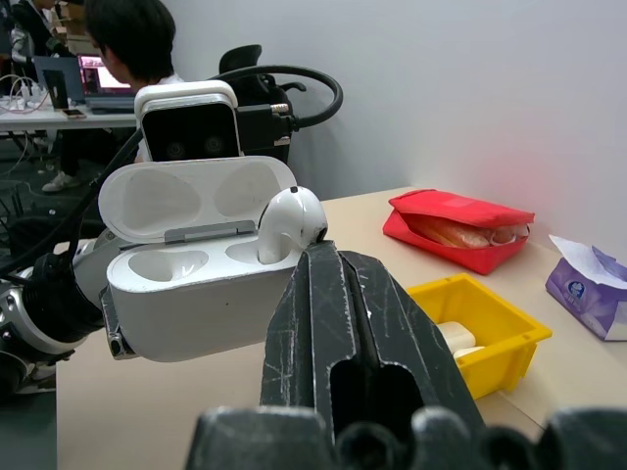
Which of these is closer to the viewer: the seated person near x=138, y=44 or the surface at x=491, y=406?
surface at x=491, y=406

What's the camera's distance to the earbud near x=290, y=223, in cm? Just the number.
10.5

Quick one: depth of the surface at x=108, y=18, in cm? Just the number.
89.6

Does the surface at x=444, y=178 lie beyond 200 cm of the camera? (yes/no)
no

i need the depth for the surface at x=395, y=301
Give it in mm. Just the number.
69

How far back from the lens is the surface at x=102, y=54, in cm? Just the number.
94.8

